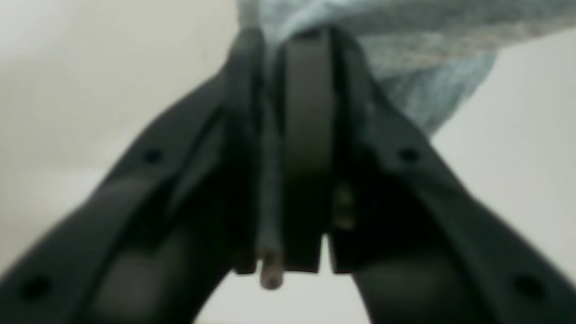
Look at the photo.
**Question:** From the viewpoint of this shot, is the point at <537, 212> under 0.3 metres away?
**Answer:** Yes

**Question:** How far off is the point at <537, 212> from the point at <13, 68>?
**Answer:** 214 millimetres

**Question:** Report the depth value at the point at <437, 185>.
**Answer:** 80 millimetres

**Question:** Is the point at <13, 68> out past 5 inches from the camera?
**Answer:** Yes

